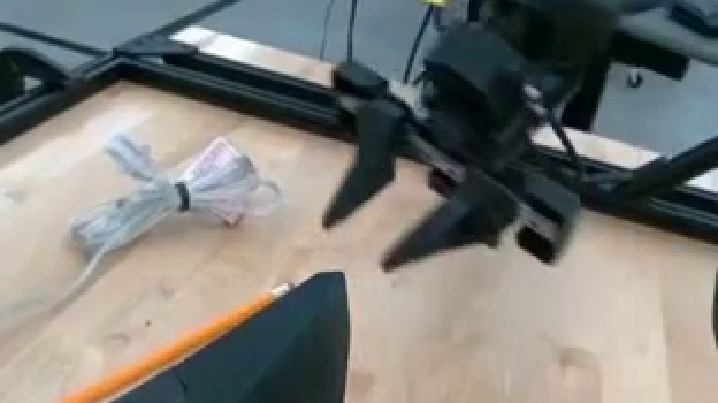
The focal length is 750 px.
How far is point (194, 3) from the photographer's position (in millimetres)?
3557

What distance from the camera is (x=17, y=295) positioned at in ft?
1.58

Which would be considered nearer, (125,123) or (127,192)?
(127,192)

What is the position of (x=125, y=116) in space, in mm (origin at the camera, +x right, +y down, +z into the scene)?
(-206, -77, 697)

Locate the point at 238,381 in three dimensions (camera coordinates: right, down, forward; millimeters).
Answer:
(-11, 17, 75)

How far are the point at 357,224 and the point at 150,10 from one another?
305.2cm

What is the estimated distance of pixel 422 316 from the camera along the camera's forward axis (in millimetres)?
513

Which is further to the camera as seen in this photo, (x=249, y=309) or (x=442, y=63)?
(x=249, y=309)

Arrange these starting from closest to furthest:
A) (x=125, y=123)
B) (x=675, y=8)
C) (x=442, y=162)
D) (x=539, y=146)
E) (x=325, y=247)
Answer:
(x=442, y=162) → (x=325, y=247) → (x=125, y=123) → (x=539, y=146) → (x=675, y=8)

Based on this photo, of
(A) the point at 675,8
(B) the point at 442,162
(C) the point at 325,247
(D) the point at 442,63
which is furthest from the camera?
(A) the point at 675,8

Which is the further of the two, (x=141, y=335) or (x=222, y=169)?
(x=222, y=169)

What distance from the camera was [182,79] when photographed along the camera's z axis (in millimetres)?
743

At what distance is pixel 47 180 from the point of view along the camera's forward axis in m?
0.59

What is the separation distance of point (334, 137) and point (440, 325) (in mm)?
266

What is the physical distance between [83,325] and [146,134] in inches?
9.68

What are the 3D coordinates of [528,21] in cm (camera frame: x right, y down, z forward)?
(10.4, -11.1, 44.6)

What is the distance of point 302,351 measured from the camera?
0.09m

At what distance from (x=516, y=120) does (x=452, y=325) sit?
0.15m

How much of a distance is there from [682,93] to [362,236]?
3.09 metres

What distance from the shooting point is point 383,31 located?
3.47 meters

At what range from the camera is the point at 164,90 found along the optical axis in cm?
74.9

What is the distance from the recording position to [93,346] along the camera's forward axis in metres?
0.45

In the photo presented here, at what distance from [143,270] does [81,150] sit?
169mm
